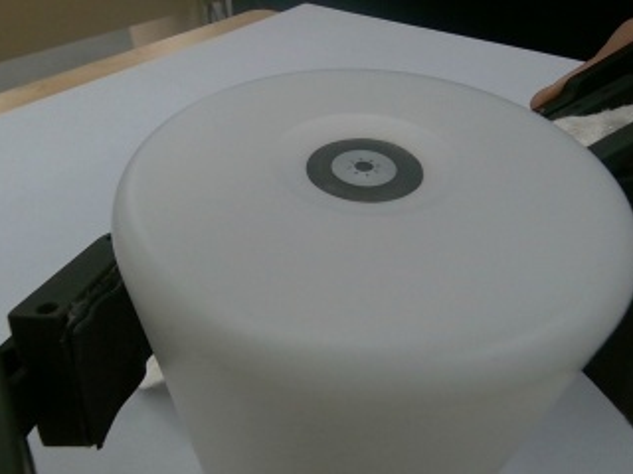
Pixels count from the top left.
(1) Compare pixel (0, 24) with pixel (34, 309): which one is closer to the camera?
Solution: Pixel (34, 309) is closest.
(2) Pixel (103, 212) is how far from the camera?
Solution: Maybe 24.9 centimeters.
(3) How far is pixel (216, 89) beyond pixel (572, 447) as seen from the camera?
Solution: 21.5 centimeters, approximately.
(4) Need the farther of pixel (590, 386) and pixel (8, 81) from the camera.
Solution: Pixel (8, 81) is the farther one.
